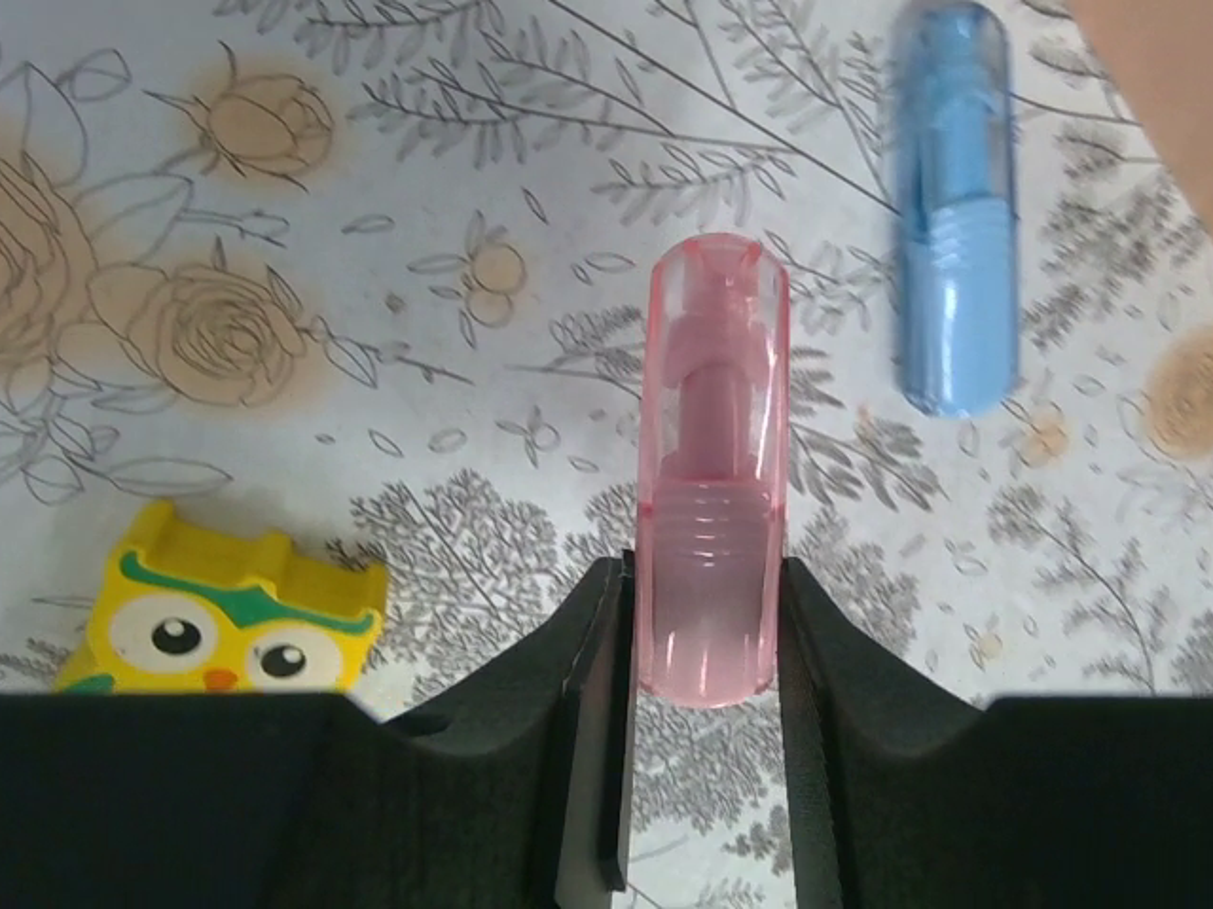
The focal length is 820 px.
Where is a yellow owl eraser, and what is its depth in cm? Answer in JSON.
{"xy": [226, 614], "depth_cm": 15.2}
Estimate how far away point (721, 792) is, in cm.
23.4
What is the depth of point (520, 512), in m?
0.181
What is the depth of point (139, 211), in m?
0.138
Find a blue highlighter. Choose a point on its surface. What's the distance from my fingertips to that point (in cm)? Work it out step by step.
Where the fingertips would meet: pixel (706, 566), depth ≈ 14.9 cm
Blue highlighter: pixel (958, 161), depth ≈ 16.5 cm
Ahead = object depth - fingertip depth = 16.5 - 14.9 = 1.6 cm
Right of the fingertips ≈ 5.1 cm
Down from the fingertips ≈ -8.0 cm
Total distance = √(ahead² + right² + down²) = √(1.6² + 5.1² + (-8.0)²) = 9.6 cm
